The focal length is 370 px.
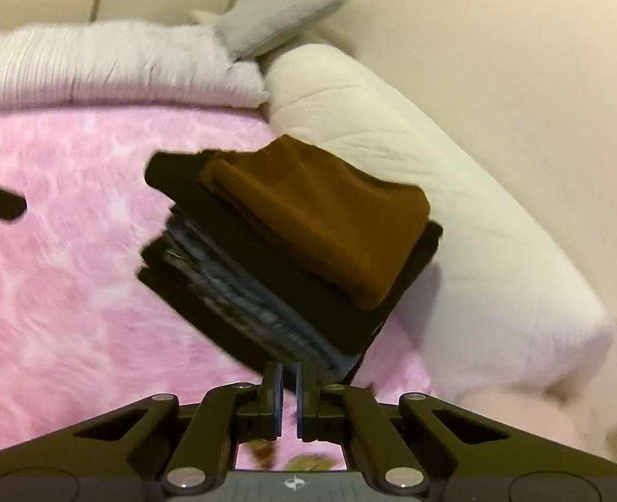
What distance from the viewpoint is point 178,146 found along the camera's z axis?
30.87 inches

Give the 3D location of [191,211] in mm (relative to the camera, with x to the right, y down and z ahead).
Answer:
(-139, -49, 421)

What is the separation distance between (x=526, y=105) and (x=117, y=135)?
884mm

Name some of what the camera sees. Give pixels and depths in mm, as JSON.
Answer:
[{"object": "pink bedspread", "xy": [29, 298], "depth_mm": 389}]

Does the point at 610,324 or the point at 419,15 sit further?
the point at 419,15

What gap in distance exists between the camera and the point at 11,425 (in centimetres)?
26.2

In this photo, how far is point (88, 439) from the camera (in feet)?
0.187

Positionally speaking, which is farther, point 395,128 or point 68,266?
point 395,128

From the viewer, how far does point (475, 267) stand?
1.712 ft

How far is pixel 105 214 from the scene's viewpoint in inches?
22.01

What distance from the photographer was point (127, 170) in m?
0.665

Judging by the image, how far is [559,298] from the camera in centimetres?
44.5

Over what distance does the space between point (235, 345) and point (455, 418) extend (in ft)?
1.307

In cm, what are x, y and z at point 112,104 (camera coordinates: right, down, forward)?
(-51.8, -40.7, 82.7)

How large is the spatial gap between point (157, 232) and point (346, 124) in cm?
45.9

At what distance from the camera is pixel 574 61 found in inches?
19.49

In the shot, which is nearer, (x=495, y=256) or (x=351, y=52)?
(x=495, y=256)

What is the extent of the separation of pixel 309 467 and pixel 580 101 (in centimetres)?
74.7
